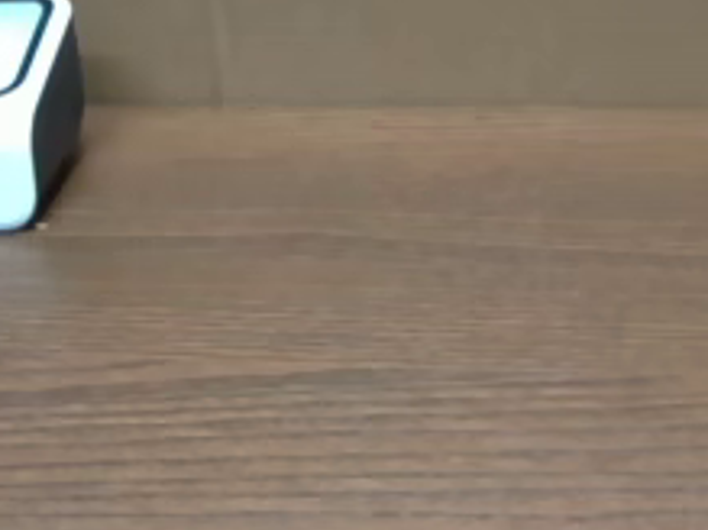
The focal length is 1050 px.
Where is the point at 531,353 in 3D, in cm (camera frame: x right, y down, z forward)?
(7.0, 3.4, 41.8)

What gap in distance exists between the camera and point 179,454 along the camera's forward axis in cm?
38.1

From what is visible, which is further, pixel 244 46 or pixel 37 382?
pixel 244 46

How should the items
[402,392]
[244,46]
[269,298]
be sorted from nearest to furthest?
[402,392], [269,298], [244,46]

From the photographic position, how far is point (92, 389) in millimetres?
413

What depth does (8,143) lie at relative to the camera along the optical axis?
0.495 m

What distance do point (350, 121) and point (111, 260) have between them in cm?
18.3

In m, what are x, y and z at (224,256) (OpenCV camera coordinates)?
(-0.060, -0.005, 0.493)

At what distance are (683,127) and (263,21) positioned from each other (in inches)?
9.87

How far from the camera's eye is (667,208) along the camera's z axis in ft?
1.662

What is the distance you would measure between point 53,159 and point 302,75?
0.166 meters

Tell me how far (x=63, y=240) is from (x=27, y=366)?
0.100 m

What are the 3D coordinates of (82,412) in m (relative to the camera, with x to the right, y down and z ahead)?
(-0.102, 0.054, 0.402)

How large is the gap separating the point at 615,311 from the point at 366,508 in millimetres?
148

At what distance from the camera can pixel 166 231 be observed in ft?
1.684

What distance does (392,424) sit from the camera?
1.272ft

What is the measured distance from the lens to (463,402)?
1.299ft

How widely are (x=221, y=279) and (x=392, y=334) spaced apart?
89 mm

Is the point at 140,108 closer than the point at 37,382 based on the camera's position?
No

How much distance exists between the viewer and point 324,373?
41.5cm

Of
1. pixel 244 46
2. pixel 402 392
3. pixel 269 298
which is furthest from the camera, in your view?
pixel 244 46

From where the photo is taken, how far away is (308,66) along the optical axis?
625mm
